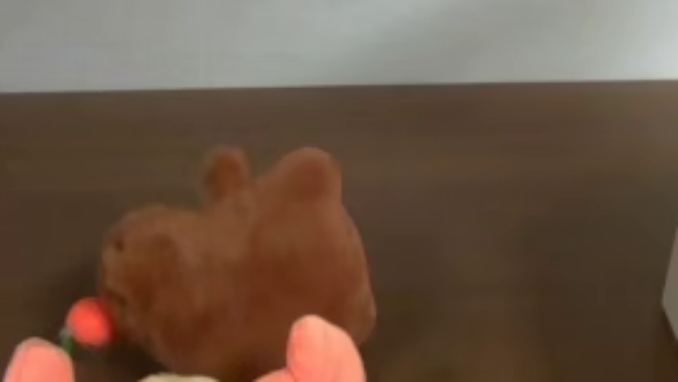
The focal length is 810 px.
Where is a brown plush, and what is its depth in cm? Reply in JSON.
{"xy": [230, 268], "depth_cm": 32.3}
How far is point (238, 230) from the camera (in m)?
0.330
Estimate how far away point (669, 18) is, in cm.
62.6
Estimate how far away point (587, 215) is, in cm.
47.1
